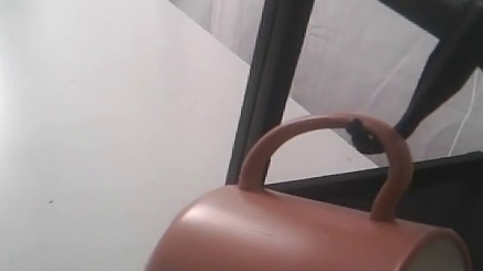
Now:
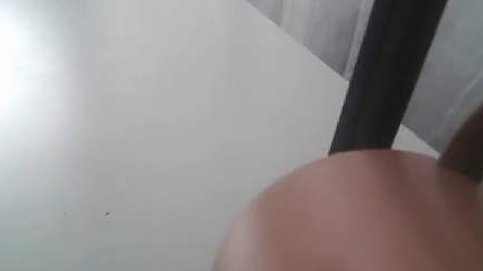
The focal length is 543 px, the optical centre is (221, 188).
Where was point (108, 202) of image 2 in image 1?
[51, 192]
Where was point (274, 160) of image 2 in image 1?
[205, 155]
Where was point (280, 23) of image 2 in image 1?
[211, 32]
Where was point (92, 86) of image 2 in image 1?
[31, 87]
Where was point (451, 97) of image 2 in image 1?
[361, 101]
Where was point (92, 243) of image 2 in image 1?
[36, 229]
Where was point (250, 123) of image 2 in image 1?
[183, 122]
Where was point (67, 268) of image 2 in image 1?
[13, 250]
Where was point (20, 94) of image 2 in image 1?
out of view
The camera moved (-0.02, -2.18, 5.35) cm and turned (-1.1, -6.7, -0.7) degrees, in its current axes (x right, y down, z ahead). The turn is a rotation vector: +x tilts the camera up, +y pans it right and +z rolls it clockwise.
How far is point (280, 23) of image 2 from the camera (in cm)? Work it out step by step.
In image 1: (211, 32)
Lens distortion: small
Without the rotation = (211, 32) rotated by (1.1, 6.7, 0.7) degrees = (277, 20)
Disparity in x = 277 - 280 = -3 px, too small to triangulate
Depth by eye ≈ 104.4 cm
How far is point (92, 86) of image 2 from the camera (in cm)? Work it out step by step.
In image 1: (31, 87)
Lens distortion: small
Without the rotation = (31, 87) rotated by (1.1, 6.7, 0.7) degrees = (100, 78)
Disparity in x = 100 - 92 = 8 px, too small to triangulate
Depth by eye ≈ 66.7 cm
